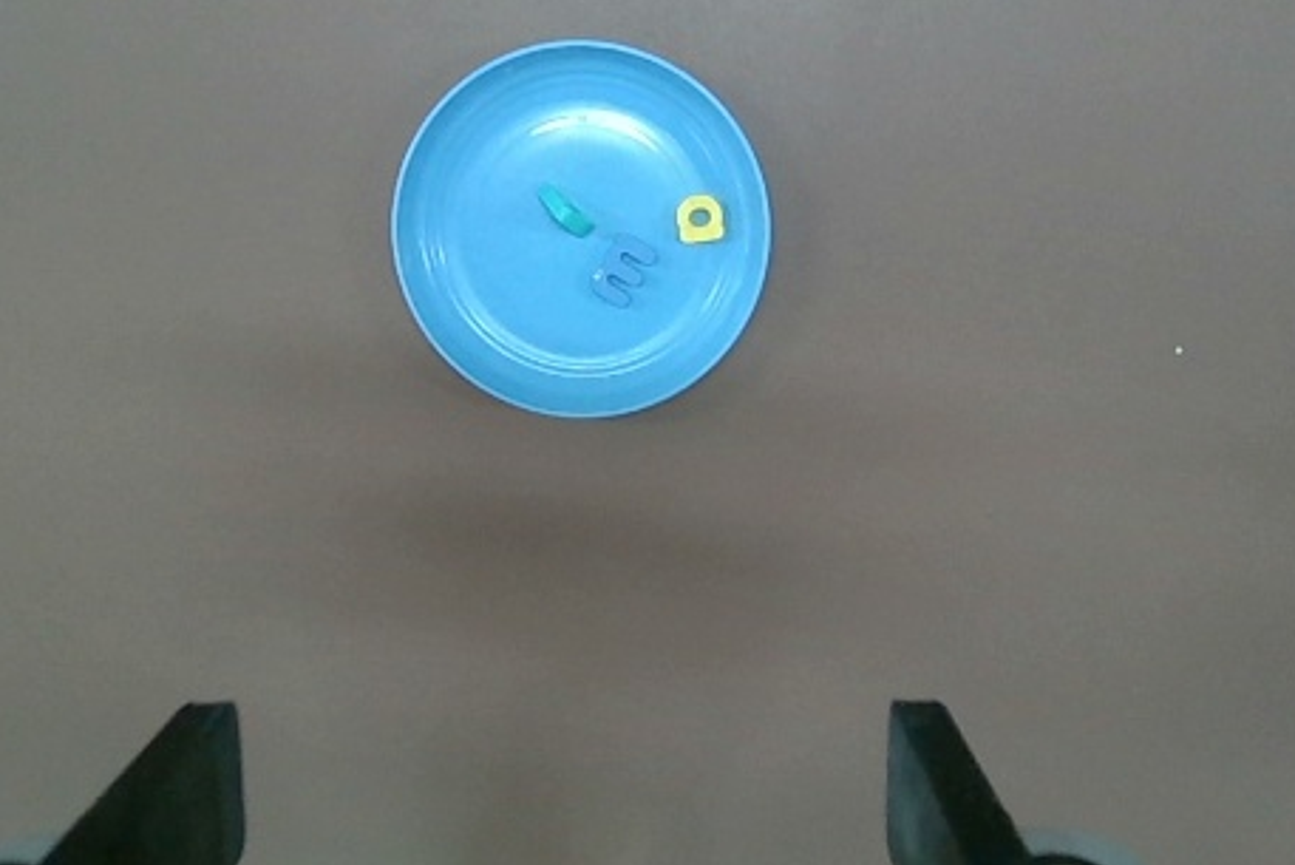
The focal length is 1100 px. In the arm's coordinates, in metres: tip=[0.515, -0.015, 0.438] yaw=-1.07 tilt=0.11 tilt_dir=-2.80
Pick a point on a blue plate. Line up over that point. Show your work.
Blue plate: pixel (568, 140)
Going straight down, the gripper lands at: (632, 263)
Offset right in the image ≈ -0.033 m
Offset up in the image ≈ 0.067 m
Image right, in the arm's axes = (cos(yaw), sin(yaw)) = (cos(-1.07), sin(-1.07)) = (0.480, -0.877)
Image up, in the arm's axes = (-sin(yaw), cos(yaw)) = (0.877, 0.480)
Move = offset right × image right + offset up × image up = -0.033 × (0.480, -0.877) + 0.067 × (0.877, 0.480) = (0.043, 0.061) m
Goal = tip + move = (0.515, -0.015) + (0.043, 0.061) = (0.558, 0.046) m
Distance to move = √(0.043² + 0.061²) = 0.075 m
Lined up before moving (within 0.02 m)? 0.075 ≥ 0.02, so no
